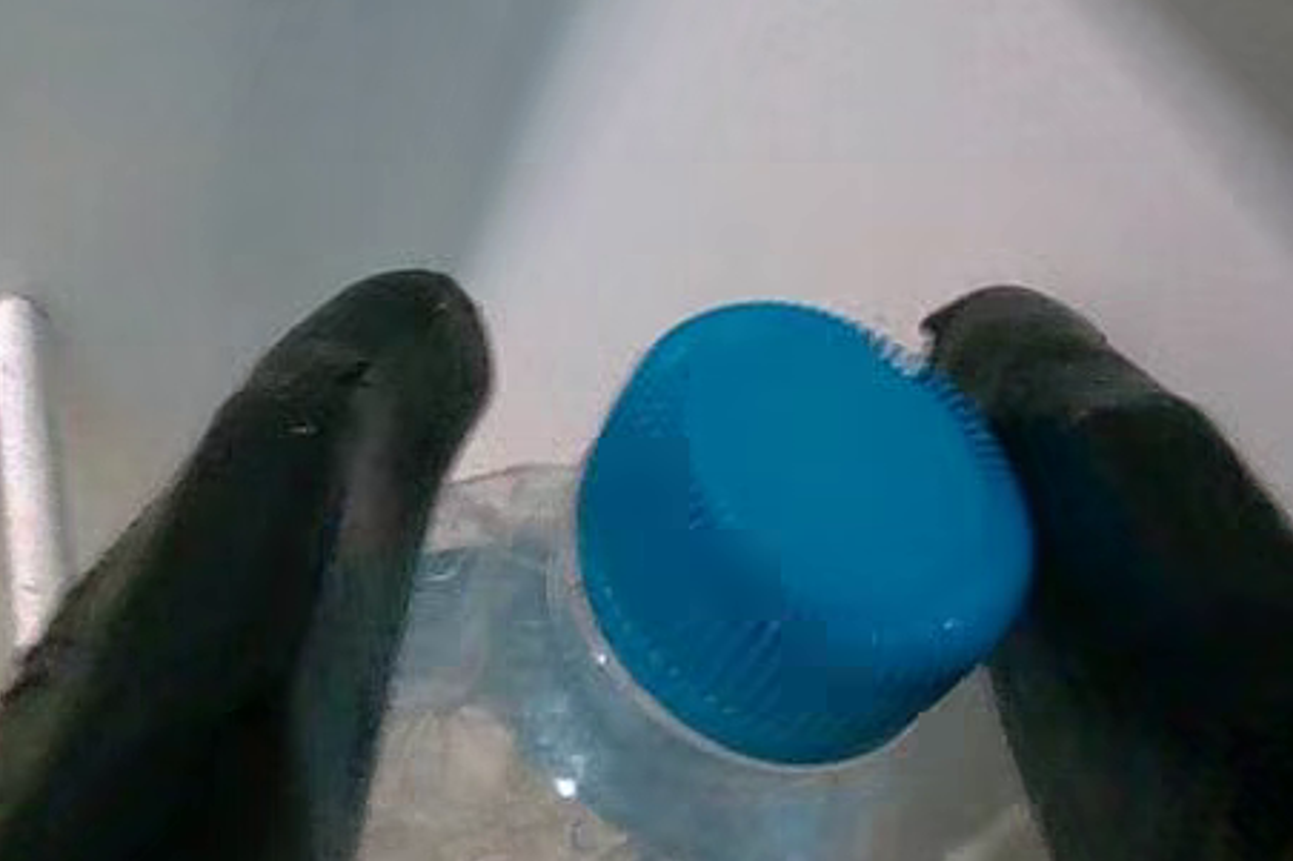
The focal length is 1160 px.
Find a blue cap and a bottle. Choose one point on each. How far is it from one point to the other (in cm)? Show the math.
Blue cap: at (805, 530), depth ≈ 7.4 cm
Bottle: at (659, 765), depth ≈ 9.2 cm
Gap in the image plane ≈ 2.4 cm
Depth gap = 9.2 − 7.4 = 1.8 cm
Total distance = √(gap in the image plane² + depth gap²) = √(2.4² + 1.8²) = 3.0 cm
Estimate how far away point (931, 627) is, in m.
0.072
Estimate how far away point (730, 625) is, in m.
0.073
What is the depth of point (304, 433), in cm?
7.2
